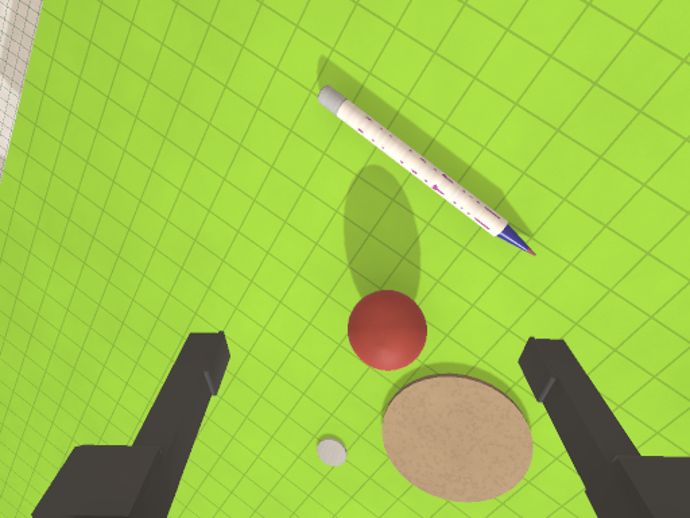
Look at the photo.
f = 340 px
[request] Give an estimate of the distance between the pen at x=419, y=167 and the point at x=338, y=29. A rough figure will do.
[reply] 85 mm
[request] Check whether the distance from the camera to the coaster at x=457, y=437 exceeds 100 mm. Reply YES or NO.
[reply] YES
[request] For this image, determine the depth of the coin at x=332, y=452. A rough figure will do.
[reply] 238 mm
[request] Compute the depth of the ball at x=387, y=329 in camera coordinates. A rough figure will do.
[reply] 165 mm
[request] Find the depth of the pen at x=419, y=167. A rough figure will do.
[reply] 175 mm
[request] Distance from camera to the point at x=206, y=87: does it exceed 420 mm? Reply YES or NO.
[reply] NO
